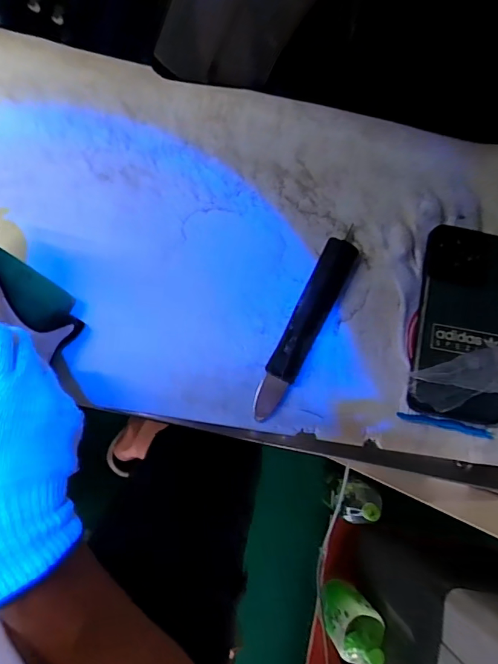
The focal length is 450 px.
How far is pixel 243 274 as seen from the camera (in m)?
0.40

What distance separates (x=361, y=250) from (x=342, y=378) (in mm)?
116

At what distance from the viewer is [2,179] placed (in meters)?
0.38

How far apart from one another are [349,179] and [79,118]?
0.793 feet

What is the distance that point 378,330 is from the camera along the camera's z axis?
0.40 metres

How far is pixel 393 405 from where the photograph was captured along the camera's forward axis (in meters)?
0.39

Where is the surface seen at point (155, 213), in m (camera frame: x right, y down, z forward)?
(-0.081, -0.102, 0.392)

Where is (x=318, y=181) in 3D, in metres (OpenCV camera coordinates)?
(0.062, -0.136, 0.410)

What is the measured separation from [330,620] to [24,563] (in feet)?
2.61

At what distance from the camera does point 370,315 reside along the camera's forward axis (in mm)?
399

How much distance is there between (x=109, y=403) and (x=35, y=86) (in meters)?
0.28

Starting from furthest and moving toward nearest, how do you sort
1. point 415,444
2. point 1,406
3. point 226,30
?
1. point 415,444
2. point 226,30
3. point 1,406

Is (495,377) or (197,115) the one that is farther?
(197,115)

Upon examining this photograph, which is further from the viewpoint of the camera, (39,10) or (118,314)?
(39,10)

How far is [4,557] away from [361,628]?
0.85 meters

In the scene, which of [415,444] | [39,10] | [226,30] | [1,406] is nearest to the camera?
[1,406]

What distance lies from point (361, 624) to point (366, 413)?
2.286 ft

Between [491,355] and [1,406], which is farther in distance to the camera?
[491,355]

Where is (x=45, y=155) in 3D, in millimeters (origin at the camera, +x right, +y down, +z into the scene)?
(-173, -150, 385)

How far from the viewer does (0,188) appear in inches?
14.83

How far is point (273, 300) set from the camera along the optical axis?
1.301 feet

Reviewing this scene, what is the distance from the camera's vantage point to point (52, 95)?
1.283ft

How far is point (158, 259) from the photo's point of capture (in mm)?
392
